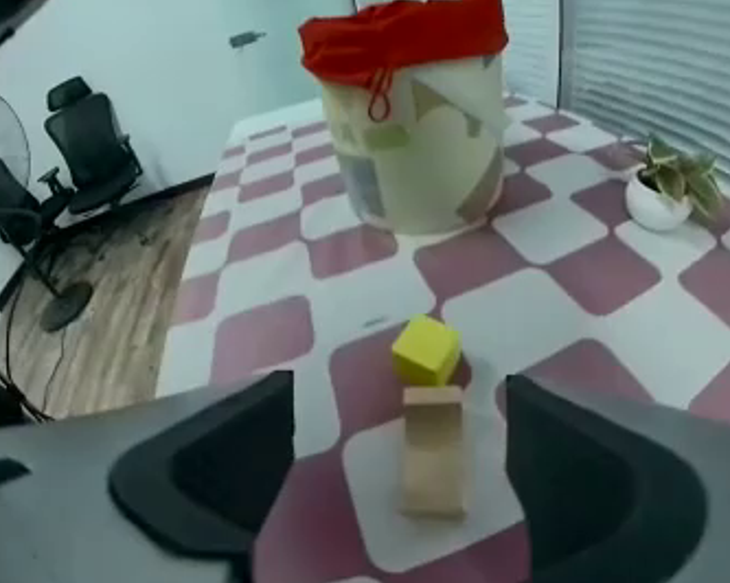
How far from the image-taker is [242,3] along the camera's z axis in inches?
62.85

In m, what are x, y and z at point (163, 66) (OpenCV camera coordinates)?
(-1.467, -1.483, 1.791)

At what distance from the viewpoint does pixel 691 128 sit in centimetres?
31.0

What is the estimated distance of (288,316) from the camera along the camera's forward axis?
268mm

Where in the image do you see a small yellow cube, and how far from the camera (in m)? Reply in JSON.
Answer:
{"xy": [426, 349], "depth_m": 0.186}

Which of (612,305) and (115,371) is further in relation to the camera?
(115,371)

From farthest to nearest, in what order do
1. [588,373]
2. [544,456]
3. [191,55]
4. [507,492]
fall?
[191,55], [588,373], [507,492], [544,456]

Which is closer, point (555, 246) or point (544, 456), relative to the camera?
point (544, 456)

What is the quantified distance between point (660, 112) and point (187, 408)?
2.112 feet

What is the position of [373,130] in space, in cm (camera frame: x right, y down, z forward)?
(0.5, -12.4, 23.4)

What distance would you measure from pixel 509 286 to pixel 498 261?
0.028 meters

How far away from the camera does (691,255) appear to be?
0.665 ft

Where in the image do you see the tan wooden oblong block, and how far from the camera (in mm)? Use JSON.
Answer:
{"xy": [437, 456], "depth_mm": 154}

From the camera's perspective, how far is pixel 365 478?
175 millimetres

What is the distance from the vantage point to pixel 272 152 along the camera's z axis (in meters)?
0.538

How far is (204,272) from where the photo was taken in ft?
1.087

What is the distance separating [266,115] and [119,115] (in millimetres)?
2171

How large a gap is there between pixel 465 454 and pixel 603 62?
0.647 metres

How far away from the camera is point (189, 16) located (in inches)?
62.51
